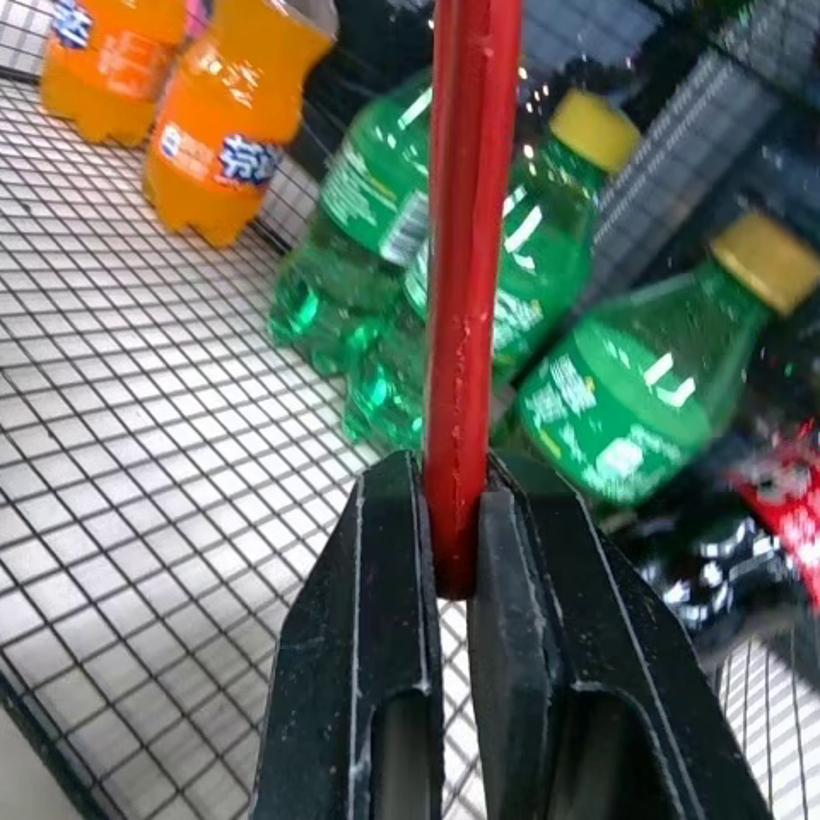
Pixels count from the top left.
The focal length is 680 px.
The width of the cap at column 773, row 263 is 20 mm.
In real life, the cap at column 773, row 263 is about 31 mm long.
